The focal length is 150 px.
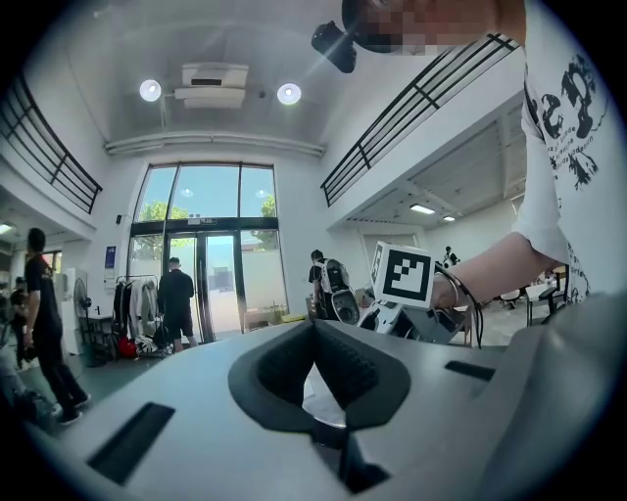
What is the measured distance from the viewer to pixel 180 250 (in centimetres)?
302.2
